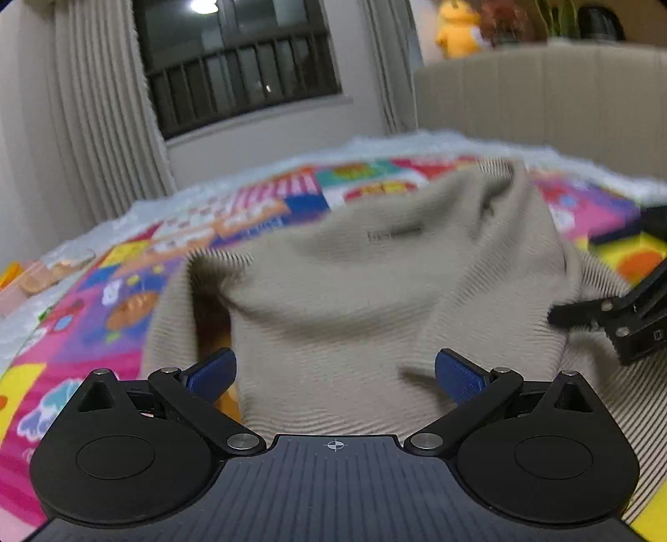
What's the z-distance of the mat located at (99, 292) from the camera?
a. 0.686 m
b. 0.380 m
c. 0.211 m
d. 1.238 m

b.

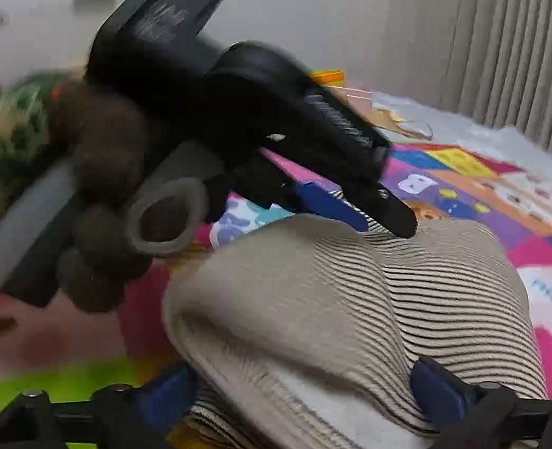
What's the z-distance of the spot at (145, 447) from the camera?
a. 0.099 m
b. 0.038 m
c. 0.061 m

c.

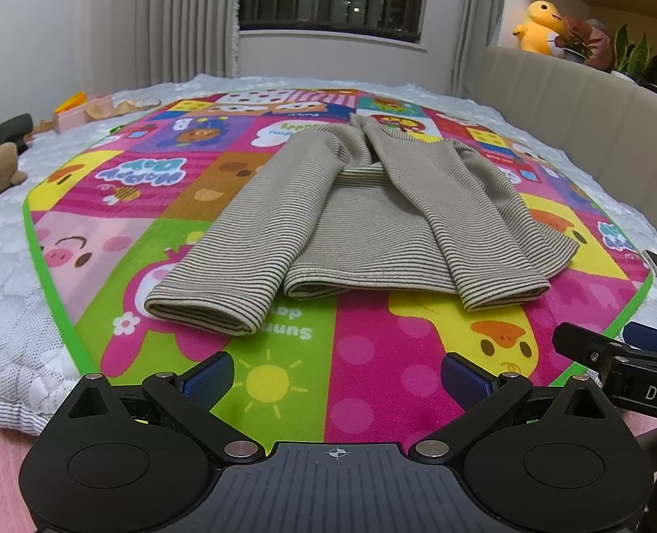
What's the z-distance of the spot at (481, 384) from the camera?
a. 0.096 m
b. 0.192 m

a.

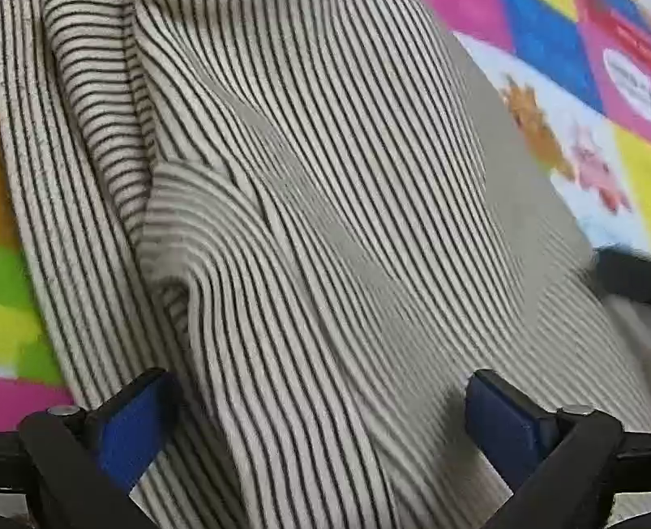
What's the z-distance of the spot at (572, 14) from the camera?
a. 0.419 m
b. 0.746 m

a.

